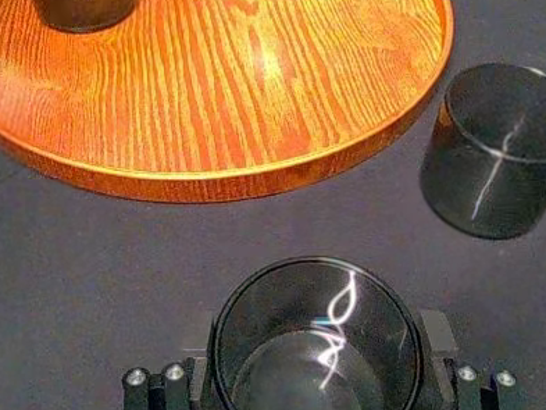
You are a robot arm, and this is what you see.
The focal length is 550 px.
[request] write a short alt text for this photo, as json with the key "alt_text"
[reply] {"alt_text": "a wrist camera view of a dark see-through cup at the gripper, with a round wood-grain tray and another dark cup on a dark surface"}
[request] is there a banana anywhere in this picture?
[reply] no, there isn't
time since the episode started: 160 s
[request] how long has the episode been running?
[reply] it's been running for 160 s.
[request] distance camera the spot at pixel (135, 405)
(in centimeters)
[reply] ~15.2 cm.
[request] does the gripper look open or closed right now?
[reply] it looks open, with its two sides apart around a dark cup.
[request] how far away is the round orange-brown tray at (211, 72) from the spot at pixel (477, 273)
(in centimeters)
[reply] ~19.2 cm.
